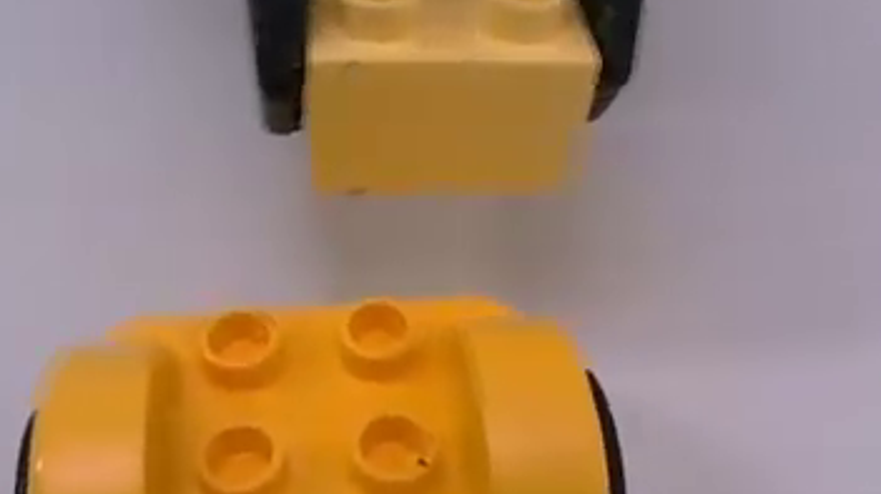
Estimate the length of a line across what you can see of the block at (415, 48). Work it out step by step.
Physical span ≈ 3.2 cm
Endpoints: (309, 48), (596, 48)
Span in the image = 596 − 309 = 287 px
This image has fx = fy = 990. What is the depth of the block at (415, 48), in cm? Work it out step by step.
Depth = focal length × physical span / span in the image = 990 × 3.2 / 287 = 11.0 cm
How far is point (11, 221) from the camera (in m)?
0.161
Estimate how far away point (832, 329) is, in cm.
14.1
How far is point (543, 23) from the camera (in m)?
0.109
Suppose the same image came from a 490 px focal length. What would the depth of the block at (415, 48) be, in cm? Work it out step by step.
Depth = focal length × physical span / span in the image = 490 × 3.2 / 287 = 5.5 cm
